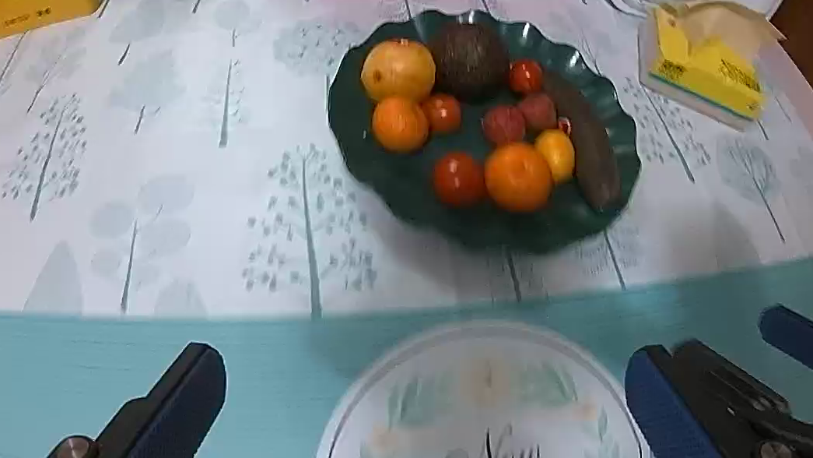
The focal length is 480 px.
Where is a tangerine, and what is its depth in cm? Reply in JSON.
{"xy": [515, 172], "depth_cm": 30.9}
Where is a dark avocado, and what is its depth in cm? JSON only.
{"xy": [471, 59], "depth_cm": 33.5}
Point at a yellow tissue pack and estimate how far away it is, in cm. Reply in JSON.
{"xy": [696, 49], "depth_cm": 39.4}
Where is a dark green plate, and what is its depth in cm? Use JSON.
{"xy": [398, 175], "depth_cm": 33.0}
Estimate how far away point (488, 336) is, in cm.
28.7
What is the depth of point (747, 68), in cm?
40.1
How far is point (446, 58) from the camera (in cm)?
33.9
